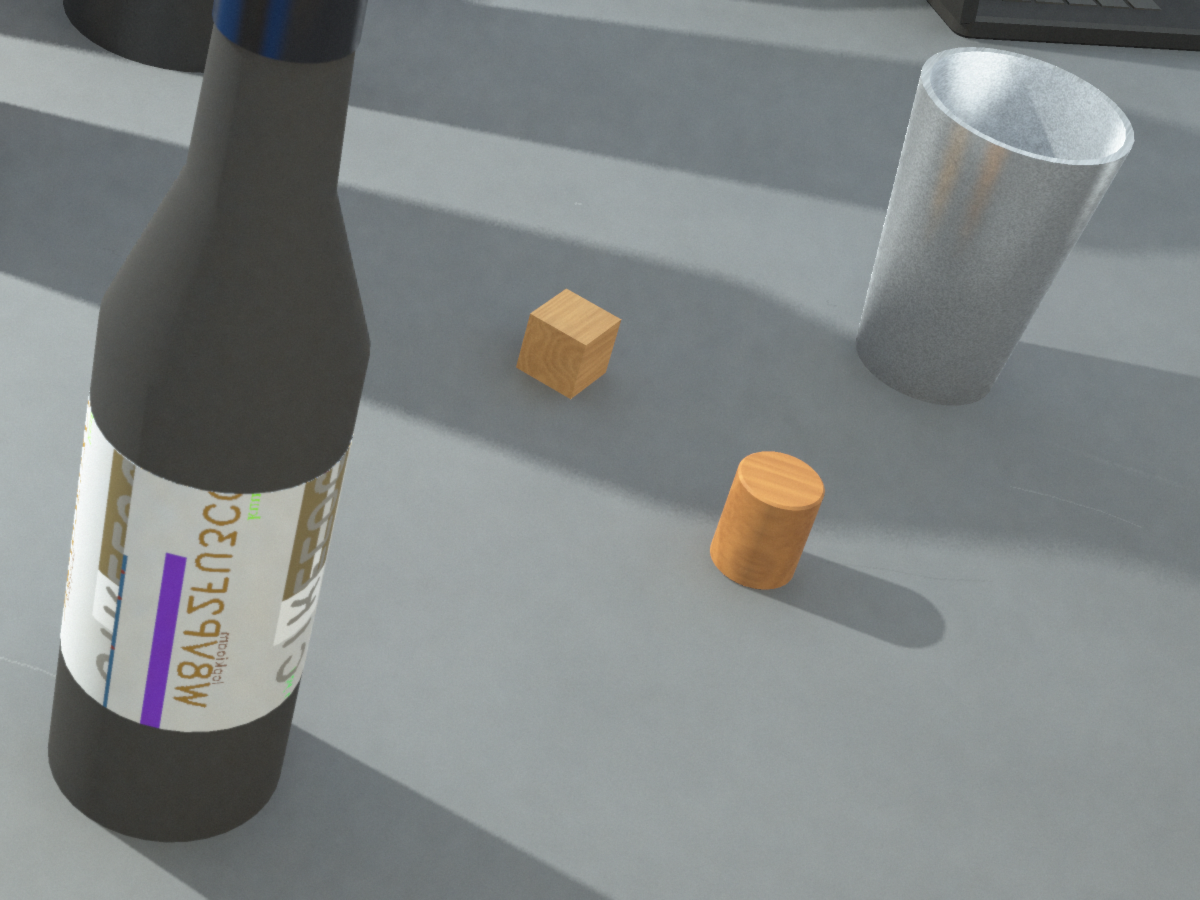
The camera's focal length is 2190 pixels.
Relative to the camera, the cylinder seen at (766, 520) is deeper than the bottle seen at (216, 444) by 191mm.
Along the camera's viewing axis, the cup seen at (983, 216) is 726mm out.
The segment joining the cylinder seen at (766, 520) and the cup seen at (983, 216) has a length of 141mm.
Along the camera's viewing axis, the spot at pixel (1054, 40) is 1046mm out.
